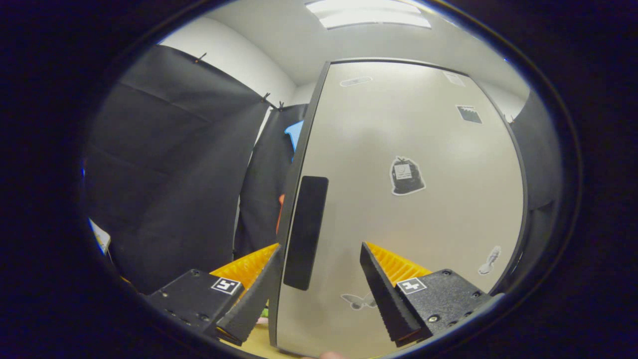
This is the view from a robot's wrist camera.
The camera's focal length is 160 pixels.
Of the spot at pixel (200, 216) and the spot at pixel (246, 152), the one farther from the camera is the spot at pixel (246, 152).
Of the spot at pixel (222, 169) and the spot at pixel (368, 247), the one farther from the camera is the spot at pixel (222, 169).
From the viewpoint of this photo, the spot at pixel (212, 141) is 509 millimetres away.
Straight-line distance, the spot at pixel (368, 247) to the spot at pixel (246, 152): 656 millimetres.
The camera sees the spot at pixel (212, 251) at a depth of 444 millimetres.
From the lens, the spot at pixel (193, 158) is about 475 millimetres away.
